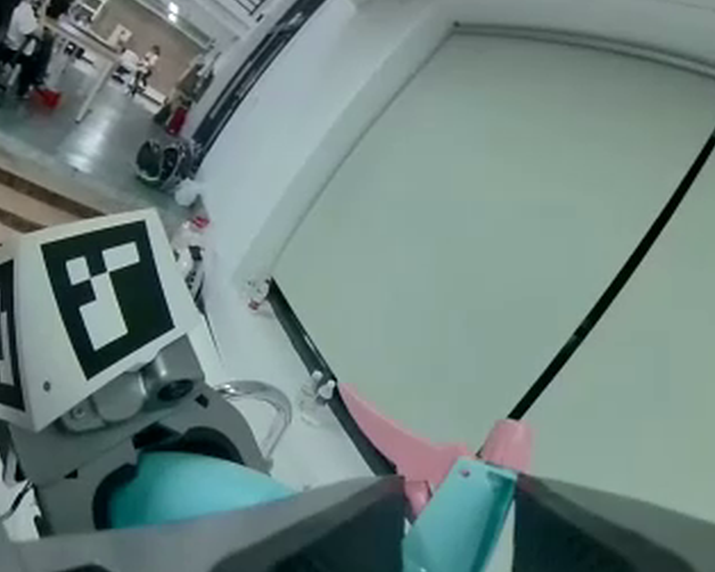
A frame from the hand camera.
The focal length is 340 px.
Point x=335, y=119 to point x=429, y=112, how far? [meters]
0.595m
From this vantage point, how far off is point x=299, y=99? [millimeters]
2622mm
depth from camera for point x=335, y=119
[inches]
81.3in
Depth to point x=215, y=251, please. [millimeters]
2708mm
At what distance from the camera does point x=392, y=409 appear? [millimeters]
1375mm
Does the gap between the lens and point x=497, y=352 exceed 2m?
no
